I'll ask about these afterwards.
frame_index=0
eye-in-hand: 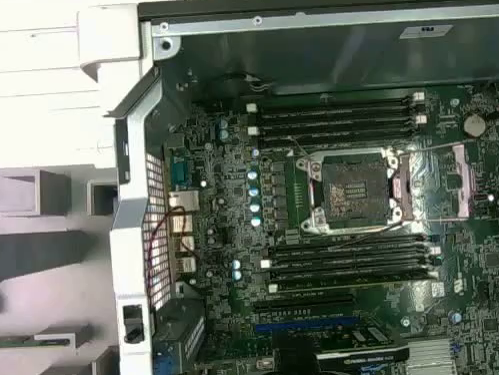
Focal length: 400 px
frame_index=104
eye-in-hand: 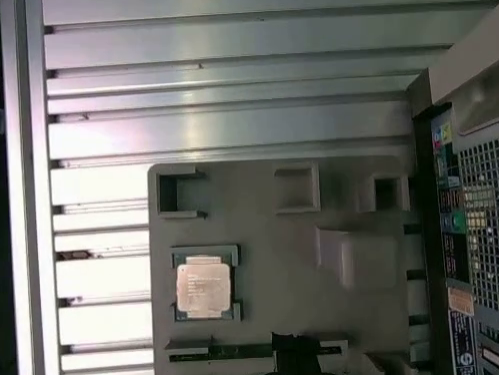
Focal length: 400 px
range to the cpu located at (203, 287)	32.2 cm
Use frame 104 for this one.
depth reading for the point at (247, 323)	33.3 cm
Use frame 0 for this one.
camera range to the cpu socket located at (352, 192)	35.7 cm
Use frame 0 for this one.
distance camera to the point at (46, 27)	39.9 cm
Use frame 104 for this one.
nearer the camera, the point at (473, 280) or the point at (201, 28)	the point at (473, 280)
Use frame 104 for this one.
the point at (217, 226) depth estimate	34.0 cm
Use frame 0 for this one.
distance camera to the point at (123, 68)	21.9 cm
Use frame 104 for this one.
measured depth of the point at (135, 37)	36.2 cm
